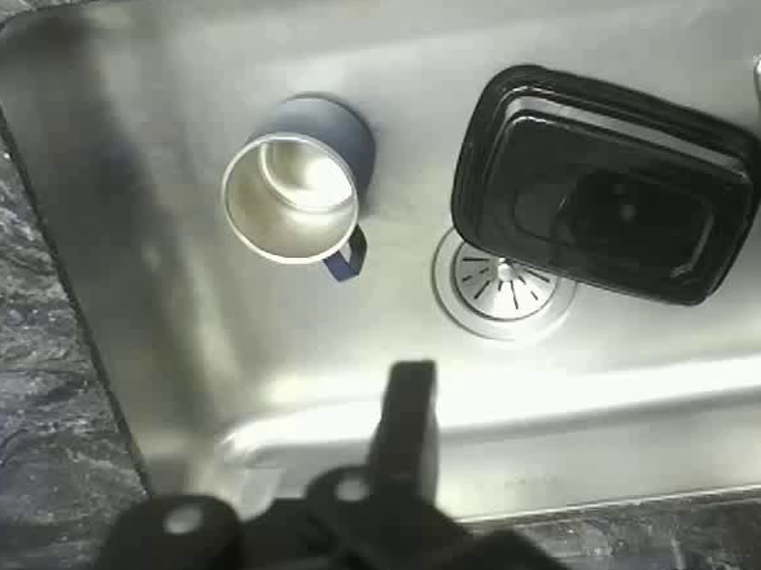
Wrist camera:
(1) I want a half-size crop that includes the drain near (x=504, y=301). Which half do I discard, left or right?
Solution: left
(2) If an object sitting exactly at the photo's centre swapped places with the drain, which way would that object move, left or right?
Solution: right
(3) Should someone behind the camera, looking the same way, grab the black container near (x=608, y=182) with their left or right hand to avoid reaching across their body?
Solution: right
